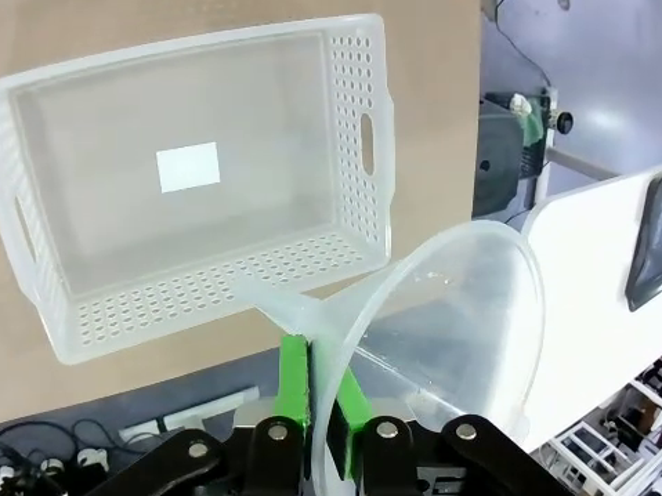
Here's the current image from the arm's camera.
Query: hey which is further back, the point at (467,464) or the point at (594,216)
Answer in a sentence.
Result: Looking at the point at (467,464) and the point at (594,216), the one further back is the point at (594,216).
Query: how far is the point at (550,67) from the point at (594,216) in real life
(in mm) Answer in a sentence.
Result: The point at (550,67) lies at a distance from the point at (594,216) of about 1334 mm.
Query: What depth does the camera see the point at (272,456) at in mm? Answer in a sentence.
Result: The range from the camera to the point at (272,456) is 94 mm.
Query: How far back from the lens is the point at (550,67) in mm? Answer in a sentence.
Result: Relative to the camera, the point at (550,67) sits at a depth of 1778 mm.
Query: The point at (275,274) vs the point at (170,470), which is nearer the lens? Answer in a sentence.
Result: Of the point at (170,470) and the point at (275,274), the one nearer the lens is the point at (170,470).
